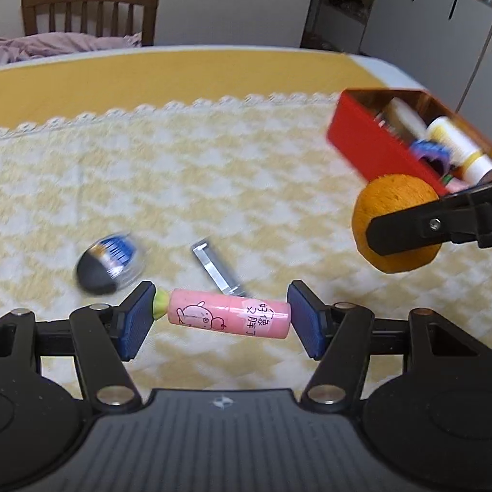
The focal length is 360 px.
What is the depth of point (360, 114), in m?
0.348
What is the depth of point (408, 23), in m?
2.012
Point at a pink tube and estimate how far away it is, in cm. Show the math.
Location: (194, 309)
Edges: (227, 332), (231, 295)
Size in pixels = sqrt((231 - 227)**2 + (332 - 295)**2) = 37 px
Real size ~ 1.5 cm
Distance from the camera = focal length * real size / size in pixels = 360 * 1.5 / 37 = 14.6 cm
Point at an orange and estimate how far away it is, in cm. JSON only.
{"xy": [389, 194], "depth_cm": 16.5}
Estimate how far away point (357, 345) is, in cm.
7.8
